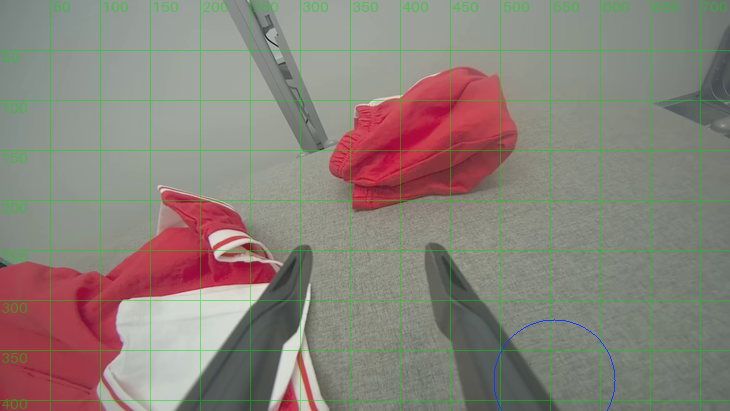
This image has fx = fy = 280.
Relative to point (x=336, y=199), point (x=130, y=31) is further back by 209 mm.
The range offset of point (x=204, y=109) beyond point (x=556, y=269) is 416 mm.
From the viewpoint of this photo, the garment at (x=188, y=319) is 172 mm away.
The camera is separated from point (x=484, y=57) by 572 mm.
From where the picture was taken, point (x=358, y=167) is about 222 mm away.
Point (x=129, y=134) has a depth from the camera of 581 mm.
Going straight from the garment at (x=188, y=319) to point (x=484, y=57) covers 653 mm.
